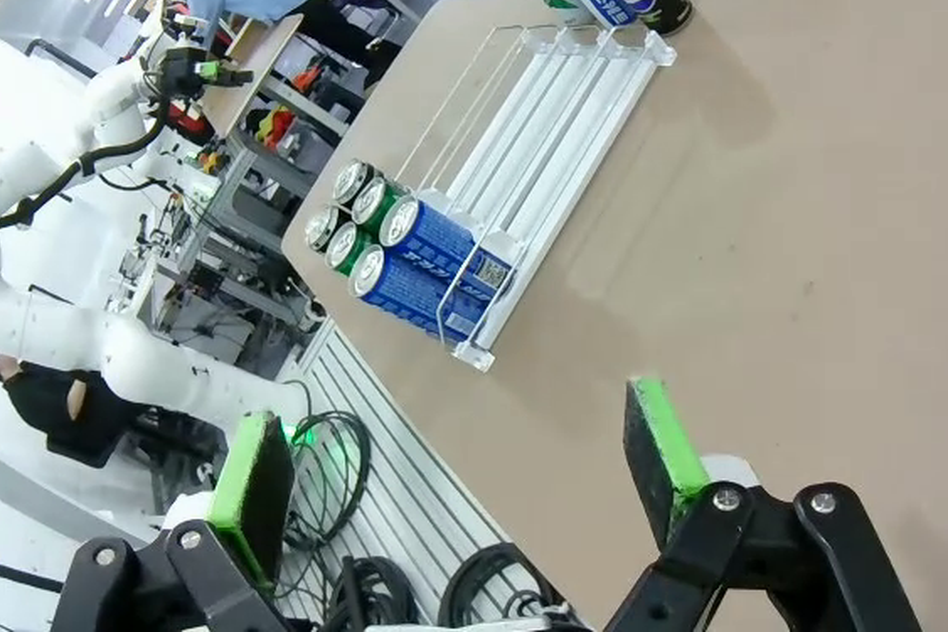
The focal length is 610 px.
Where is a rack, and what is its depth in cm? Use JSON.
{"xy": [509, 172], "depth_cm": 70.2}
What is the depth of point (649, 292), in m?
0.494
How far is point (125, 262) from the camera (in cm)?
245.4
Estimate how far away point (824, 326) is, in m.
0.374
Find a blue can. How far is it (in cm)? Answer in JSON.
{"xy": [416, 235], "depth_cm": 52.9}
